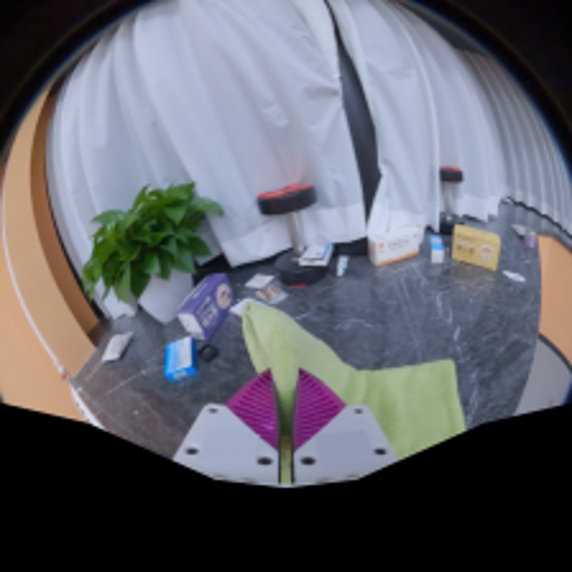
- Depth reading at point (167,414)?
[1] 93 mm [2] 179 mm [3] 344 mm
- [3] 344 mm
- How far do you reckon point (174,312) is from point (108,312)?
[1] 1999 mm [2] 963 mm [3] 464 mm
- [3] 464 mm
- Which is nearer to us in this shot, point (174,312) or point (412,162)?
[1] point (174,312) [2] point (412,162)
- [2] point (412,162)
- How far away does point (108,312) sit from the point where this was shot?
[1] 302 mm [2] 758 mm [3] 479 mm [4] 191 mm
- [2] 758 mm
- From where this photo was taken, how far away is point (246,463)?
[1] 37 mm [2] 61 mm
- [2] 61 mm
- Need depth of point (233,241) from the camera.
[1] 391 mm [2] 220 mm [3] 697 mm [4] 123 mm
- [3] 697 mm
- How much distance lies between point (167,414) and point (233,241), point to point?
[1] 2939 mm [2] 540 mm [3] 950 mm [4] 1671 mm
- [2] 540 mm
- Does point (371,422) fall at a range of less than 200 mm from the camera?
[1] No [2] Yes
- [2] Yes
